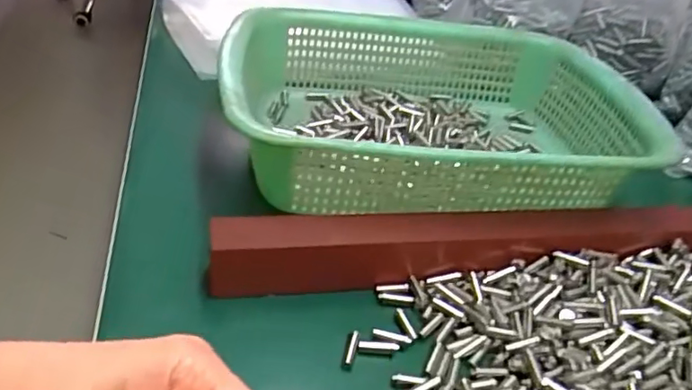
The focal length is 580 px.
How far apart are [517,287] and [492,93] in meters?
0.25

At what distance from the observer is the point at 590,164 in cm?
34.3

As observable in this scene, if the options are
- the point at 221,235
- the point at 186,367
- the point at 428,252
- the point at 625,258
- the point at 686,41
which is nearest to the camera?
the point at 186,367

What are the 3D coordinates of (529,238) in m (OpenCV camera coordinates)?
(0.112, 0.027, 0.352)

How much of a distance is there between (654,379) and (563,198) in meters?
0.12

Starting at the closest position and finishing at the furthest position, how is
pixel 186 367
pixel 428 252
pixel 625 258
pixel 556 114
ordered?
pixel 186 367
pixel 428 252
pixel 625 258
pixel 556 114

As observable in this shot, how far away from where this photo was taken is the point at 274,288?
326 millimetres

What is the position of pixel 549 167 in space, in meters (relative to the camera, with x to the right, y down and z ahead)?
(0.124, -0.017, 0.353)

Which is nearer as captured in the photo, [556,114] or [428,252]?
[428,252]

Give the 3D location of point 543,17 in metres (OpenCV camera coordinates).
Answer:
(0.195, -0.175, 0.571)

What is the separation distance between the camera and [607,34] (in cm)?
56.4

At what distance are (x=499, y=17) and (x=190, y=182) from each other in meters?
0.35

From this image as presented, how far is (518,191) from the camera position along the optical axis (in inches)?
14.34

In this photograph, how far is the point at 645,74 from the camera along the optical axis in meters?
0.58

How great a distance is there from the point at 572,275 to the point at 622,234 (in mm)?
50

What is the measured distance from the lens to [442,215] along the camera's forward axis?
357mm

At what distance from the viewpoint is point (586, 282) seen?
13.72 inches

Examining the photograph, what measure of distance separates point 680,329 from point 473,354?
0.411 feet

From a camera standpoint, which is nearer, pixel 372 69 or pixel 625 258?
pixel 625 258

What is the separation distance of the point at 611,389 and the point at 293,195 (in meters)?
0.20

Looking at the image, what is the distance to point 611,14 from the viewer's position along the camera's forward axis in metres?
0.56

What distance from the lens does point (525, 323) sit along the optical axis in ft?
1.08

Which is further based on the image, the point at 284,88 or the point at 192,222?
the point at 284,88
